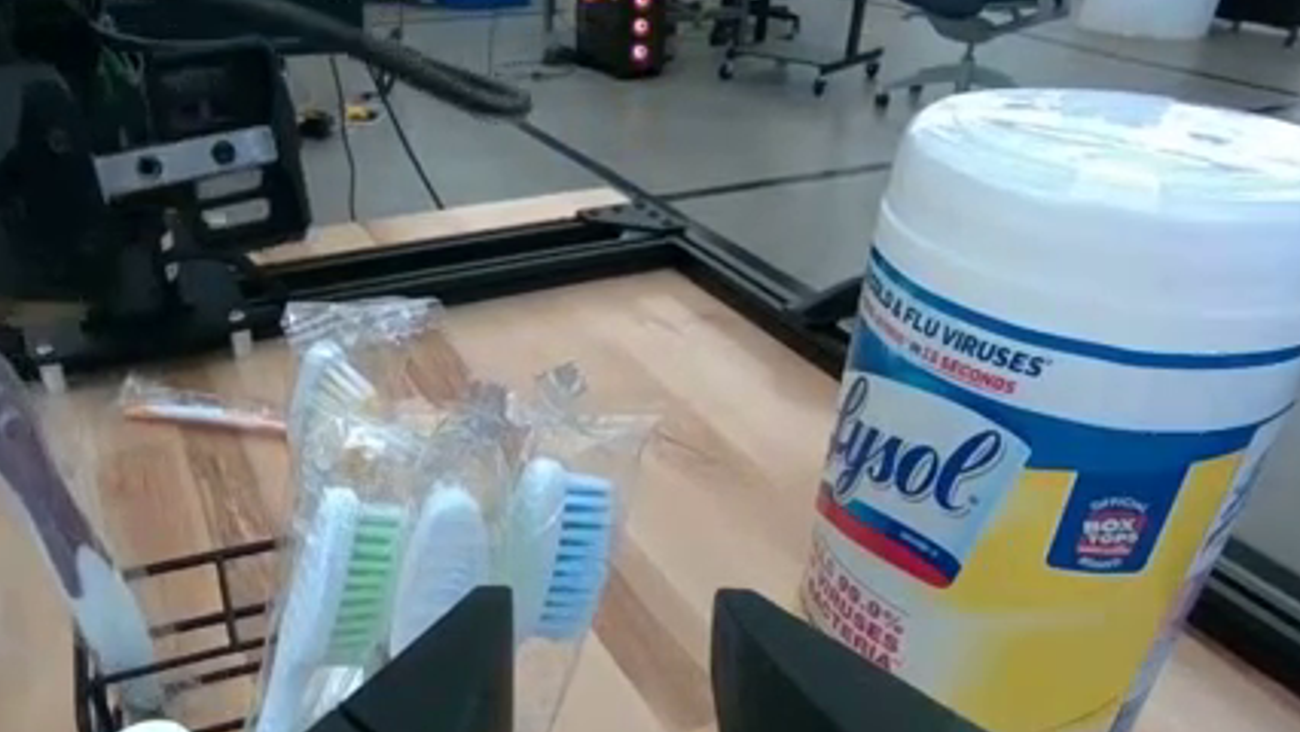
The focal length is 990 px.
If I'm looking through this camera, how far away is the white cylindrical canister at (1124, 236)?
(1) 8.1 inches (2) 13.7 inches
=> 1
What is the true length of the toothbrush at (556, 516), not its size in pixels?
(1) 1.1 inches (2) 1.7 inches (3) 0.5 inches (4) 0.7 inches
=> 1
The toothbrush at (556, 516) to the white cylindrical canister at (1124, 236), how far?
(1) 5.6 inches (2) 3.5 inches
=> 1
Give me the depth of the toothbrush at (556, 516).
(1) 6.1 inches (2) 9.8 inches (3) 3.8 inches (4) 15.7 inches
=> 1
